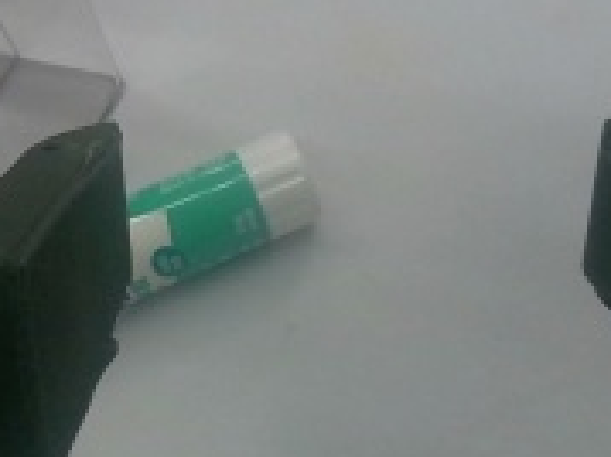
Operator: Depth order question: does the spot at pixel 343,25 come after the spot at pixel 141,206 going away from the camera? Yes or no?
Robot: Yes
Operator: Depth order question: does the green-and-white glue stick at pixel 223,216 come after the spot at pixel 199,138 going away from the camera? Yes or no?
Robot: No
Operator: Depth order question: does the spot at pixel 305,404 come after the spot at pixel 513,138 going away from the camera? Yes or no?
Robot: No
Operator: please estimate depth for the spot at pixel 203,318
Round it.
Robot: It's 19 centimeters away.
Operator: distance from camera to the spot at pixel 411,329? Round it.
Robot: 18 centimeters.
